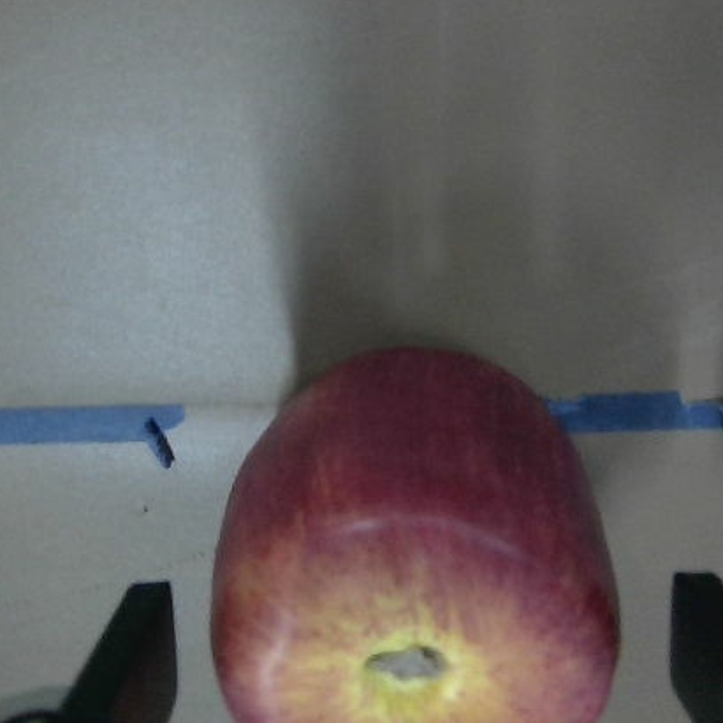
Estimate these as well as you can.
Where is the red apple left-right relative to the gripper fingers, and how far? left 0.003 meters
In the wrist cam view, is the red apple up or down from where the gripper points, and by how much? up 0.020 meters
